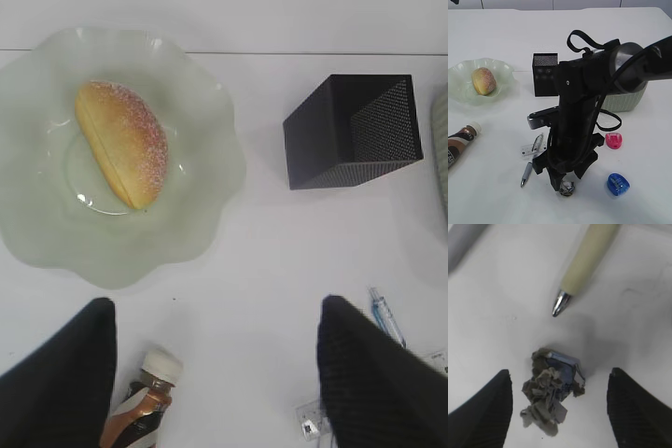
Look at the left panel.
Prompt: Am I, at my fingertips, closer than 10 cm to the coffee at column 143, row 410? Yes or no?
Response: no

